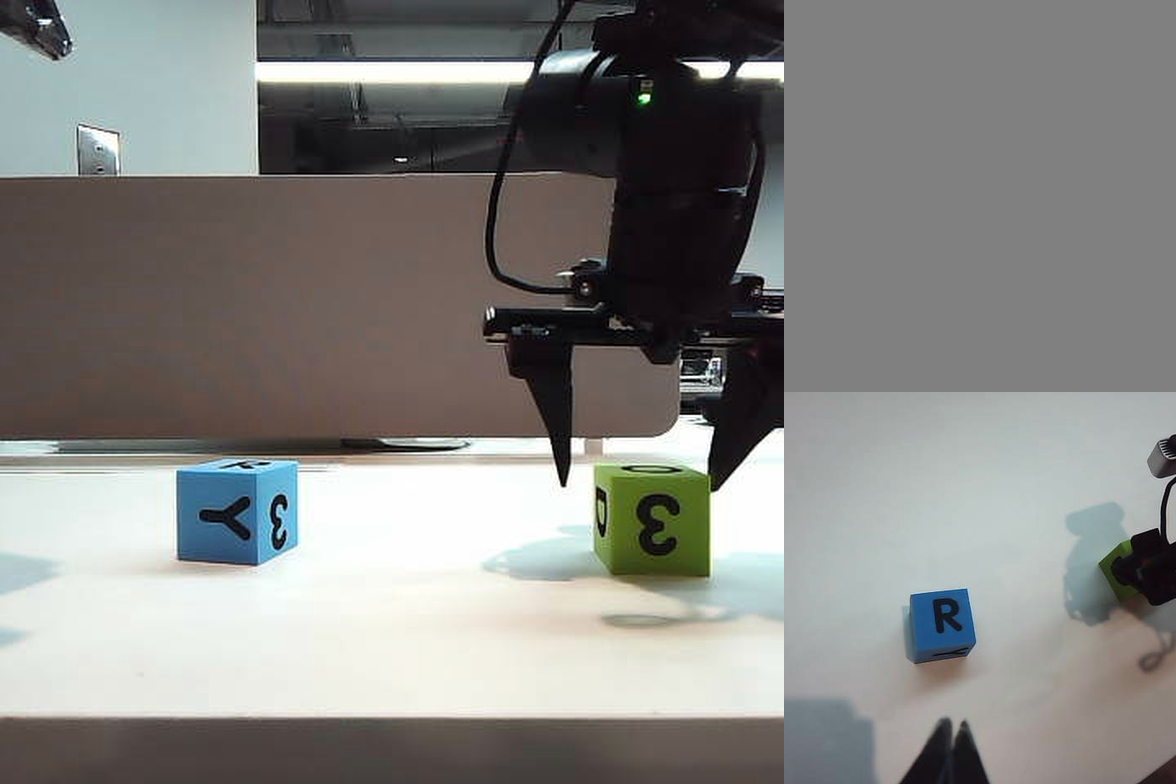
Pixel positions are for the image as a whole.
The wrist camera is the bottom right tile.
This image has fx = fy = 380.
Should the hand be moved left or right to match up with the green block at 1109,564?
right
What distance is the blue block at 941,623 from the camera at in cm?
32.8
Tell me whether the blue block at 941,623 sits left of the fingers. Yes or no?
Yes.
How far must I push the gripper forward so the fingertips line up with the green block at 1109,564 in cm?
32.1
